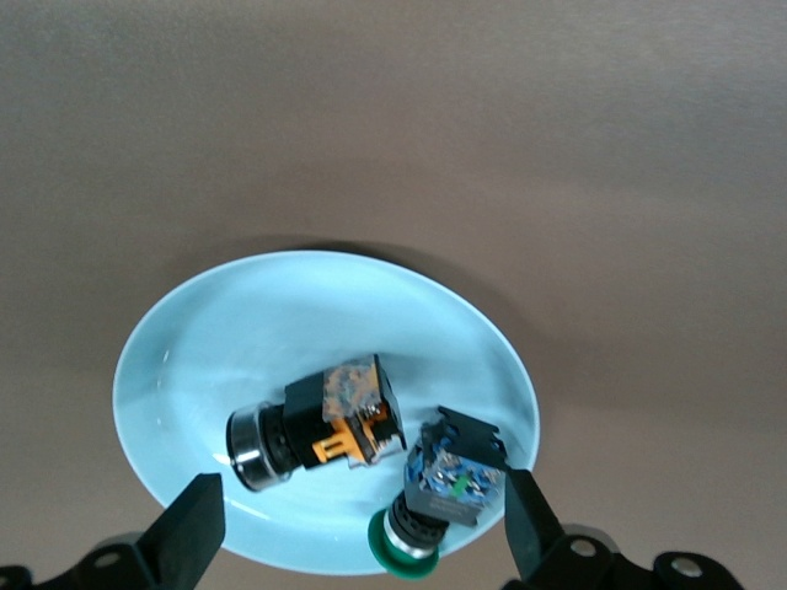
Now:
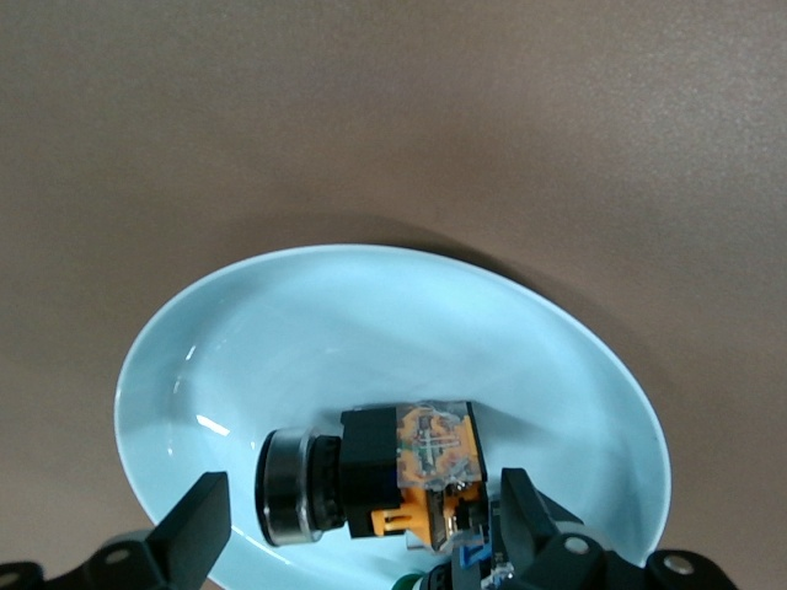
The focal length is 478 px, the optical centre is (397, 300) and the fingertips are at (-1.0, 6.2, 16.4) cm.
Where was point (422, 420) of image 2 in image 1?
[343, 375]
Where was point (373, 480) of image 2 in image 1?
[308, 422]
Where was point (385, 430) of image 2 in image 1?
[315, 389]
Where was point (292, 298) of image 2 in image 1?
[227, 304]
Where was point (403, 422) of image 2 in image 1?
[329, 379]
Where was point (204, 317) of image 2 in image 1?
[169, 329]
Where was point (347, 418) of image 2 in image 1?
[288, 389]
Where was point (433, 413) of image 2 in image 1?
[351, 368]
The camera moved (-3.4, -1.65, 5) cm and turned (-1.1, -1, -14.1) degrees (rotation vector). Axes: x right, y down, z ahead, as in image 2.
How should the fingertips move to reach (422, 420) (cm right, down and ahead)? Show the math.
Match in image 1: (343, 375)
Lens distortion: small
With the camera's turn undone = (343, 375) rotated by (1.1, 1, 14.1) degrees = (336, 351)
Shift in x = 336 - 422 = -86 px
Pixels from centre = 336 - 397 = -61 px
Depth = (focal length * move right - pixels from centre * move ahead) / shift = (478 * (-3.4) - (-61) * 5) / (-86) = (-1625.2 - (-305)) / (-86) = -1320.2 / (-86) = 15.4 cm
Right of the camera = (x - centre x) * depth / focal length = (422 - 397) * 15.4 / 478 = 0.8 cm
Down from the camera = (y - centre y) * depth / focal length = (420 - 300) * 15.4 / 478 = 3.9 cm
From the fingertips = (right, down, depth) - fingertips = (0.8, 3.9, 15.4) - (-1.0, 6.2, 16.4) = (1.8, -2.3, -1.0) cm
Between the fingers? no
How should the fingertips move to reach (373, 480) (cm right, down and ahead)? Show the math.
Match in image 1: (308, 422)
Lens distortion: small
With the camera's turn undone = (308, 422) rotated by (1.1, 1, 14.1) degrees = (291, 388)
Shift in y = 388 - 480 = -92 px
Pixels from centre = 388 - 300 = 88 px
Depth = (focal length * move down - pixels from centre * move ahead) / shift = (478 * (-1.65) - 88 * 5) / (-92) = (-788.7 - 440) / (-92) = -1228.7 / (-92) = 13.4 cm
Right of the camera = (x - centre x) * depth / focal length = (373 - 397) * 13.4 / 478 = -0.7 cm
Down from the camera = (y - centre y) * depth / focal length = (480 - 300) * 13.4 / 478 = 5.0 cm
From the fingertips = (right, down, depth) - fingertips = (-0.7, 5.0, 13.4) - (-1.0, 6.2, 16.4) = (0.3, -1.2, -3.0) cm
Between the fingers? maybe
